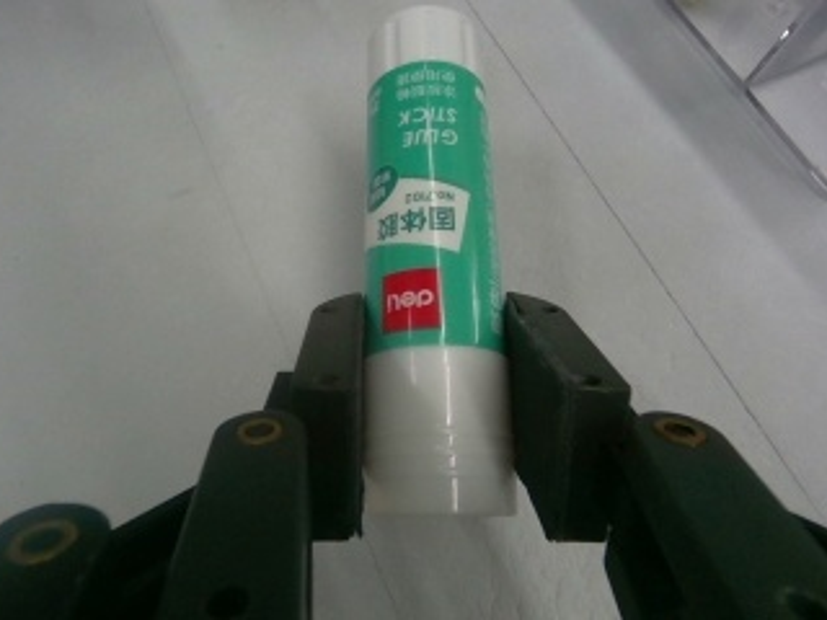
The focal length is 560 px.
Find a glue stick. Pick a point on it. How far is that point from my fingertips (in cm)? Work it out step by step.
Where the fingertips would meet: pixel (428, 342), depth: about 11.2 cm
Glue stick: pixel (440, 471), depth: about 7.3 cm
Ahead = object depth - fingertip depth = 7.3 - 11.2 = -3.9 cm
Right of the fingertips: about -0.2 cm
Down from the fingertips: about 1.4 cm
Total distance = sqrt(ahead^2 + right^2 + down^2) = sqrt((-3.9)^2 + (-0.2)^2 + 1.4^2) = 4.1 cm
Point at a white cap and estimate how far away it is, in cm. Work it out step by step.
Position in the image: (425, 32)
Edge pixels: (371, 47), (474, 37)
Span in pixels = sqrt((474 - 371)^2 + (47 - 37)^2) = 103 px
True span: about 1.8 cm
Distance from the camera = focal length * true span / span in pixels = 560 * 1.8 / 103 = 9.8 cm
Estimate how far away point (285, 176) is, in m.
0.153
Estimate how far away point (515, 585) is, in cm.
11.9
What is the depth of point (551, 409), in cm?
7.0
